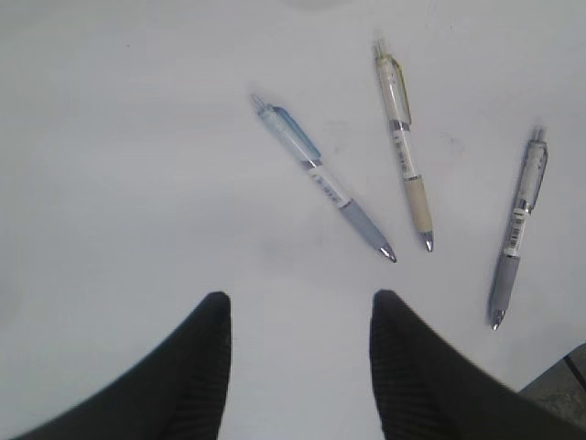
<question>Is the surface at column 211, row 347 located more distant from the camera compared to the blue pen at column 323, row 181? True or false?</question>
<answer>False.</answer>
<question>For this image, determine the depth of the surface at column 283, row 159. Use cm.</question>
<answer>29.8 cm.</answer>
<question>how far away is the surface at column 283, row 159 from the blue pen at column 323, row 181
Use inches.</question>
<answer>Around 1.2 in.</answer>
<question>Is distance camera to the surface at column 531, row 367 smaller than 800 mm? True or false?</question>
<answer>True.</answer>
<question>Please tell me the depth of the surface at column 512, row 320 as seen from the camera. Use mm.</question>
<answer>It's about 334 mm away.</answer>
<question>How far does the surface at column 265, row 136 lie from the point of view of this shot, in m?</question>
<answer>Its depth is about 0.295 m.</answer>
